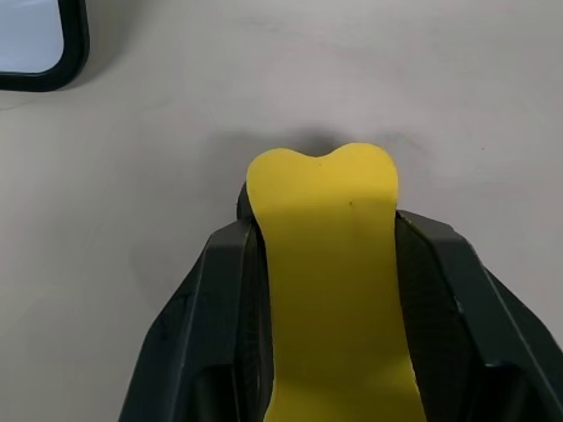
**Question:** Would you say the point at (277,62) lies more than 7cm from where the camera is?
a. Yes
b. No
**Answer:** a

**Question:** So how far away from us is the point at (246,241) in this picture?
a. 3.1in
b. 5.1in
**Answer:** a

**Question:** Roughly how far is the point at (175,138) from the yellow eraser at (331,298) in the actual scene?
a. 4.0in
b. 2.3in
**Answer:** b

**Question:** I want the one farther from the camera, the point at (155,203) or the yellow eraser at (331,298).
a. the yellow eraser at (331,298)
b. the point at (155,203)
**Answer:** b

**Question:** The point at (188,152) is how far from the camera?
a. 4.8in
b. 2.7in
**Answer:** a

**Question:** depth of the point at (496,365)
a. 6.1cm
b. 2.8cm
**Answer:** a

